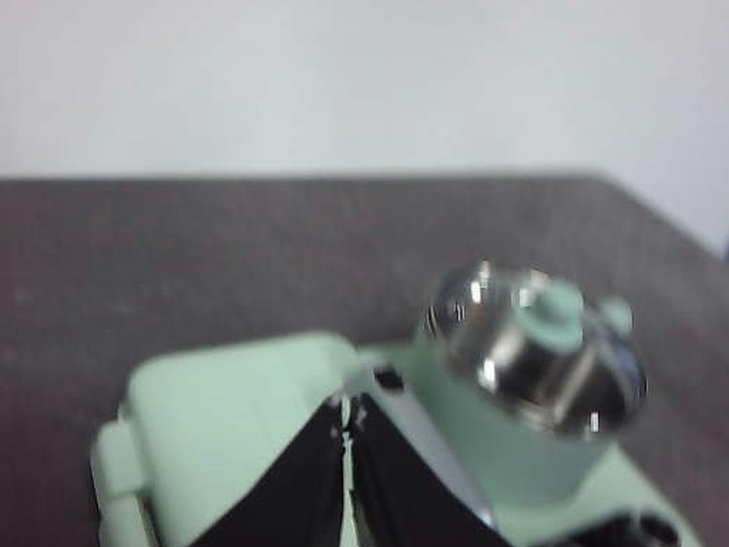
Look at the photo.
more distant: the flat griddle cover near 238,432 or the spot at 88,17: spot at 88,17
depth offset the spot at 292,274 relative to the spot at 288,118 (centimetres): -11.7
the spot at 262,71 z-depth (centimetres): 73.7
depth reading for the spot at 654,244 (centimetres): 97.8
